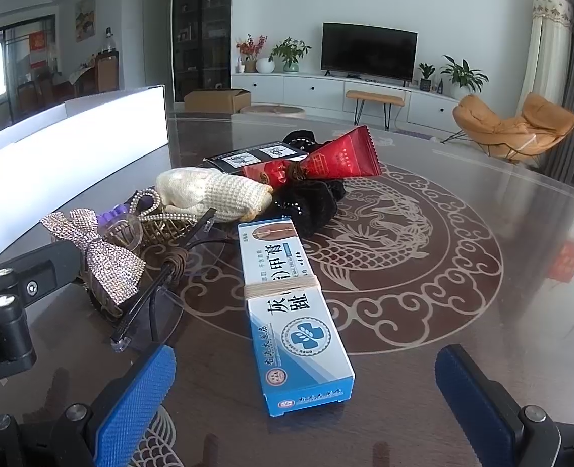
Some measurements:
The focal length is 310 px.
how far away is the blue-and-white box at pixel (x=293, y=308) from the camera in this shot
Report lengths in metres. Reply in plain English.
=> Its depth is about 0.161 metres.
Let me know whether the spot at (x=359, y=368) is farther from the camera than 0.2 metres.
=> No.
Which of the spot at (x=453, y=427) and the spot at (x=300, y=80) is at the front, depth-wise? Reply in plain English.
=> The spot at (x=453, y=427) is nearer.
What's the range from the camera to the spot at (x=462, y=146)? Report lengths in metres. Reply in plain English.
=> 2.010 metres or so.
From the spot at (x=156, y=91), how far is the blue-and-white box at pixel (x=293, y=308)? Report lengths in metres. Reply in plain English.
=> About 0.430 metres.
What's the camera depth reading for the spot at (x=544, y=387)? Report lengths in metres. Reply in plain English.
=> Roughly 0.128 metres.
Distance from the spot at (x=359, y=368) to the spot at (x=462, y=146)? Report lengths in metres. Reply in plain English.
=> It's about 2.366 metres.
